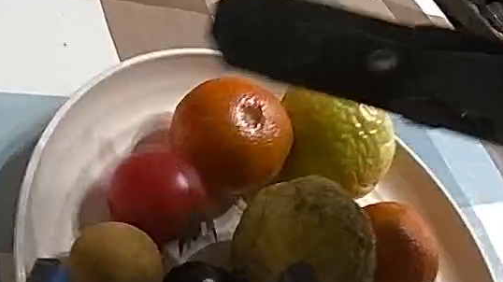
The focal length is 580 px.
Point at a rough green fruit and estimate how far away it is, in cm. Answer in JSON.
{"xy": [308, 242], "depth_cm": 15.6}
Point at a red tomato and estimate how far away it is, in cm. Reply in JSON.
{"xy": [155, 195], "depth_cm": 16.9}
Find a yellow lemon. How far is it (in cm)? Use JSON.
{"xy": [345, 139], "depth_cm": 20.3}
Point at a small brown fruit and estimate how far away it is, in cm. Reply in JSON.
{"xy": [113, 267], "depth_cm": 15.1}
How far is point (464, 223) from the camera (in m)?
0.23
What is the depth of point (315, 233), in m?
0.16
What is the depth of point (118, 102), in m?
0.20
